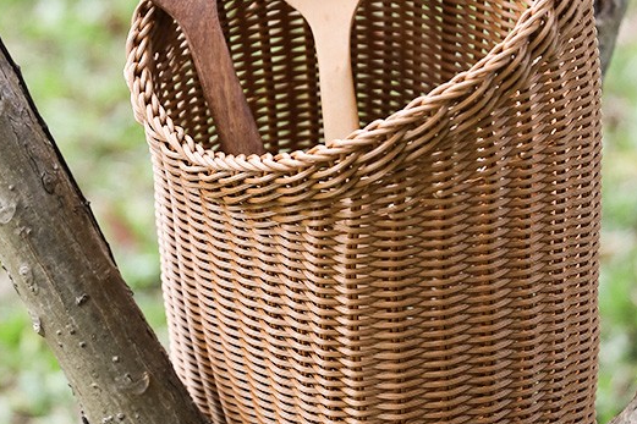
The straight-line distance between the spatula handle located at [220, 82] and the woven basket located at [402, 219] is 13 centimetres.
